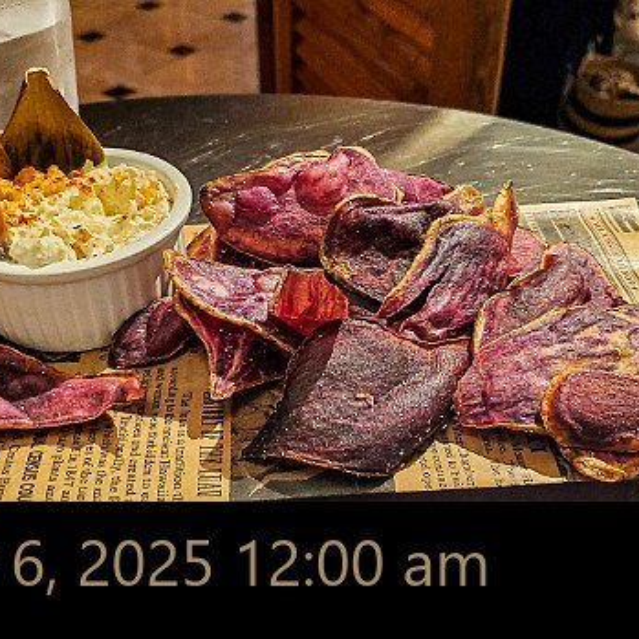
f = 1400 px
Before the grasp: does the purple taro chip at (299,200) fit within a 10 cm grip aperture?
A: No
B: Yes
B

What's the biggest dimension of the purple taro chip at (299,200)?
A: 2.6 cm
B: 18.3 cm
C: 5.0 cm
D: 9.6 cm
D

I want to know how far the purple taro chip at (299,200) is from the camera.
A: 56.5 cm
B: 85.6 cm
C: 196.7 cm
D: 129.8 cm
A

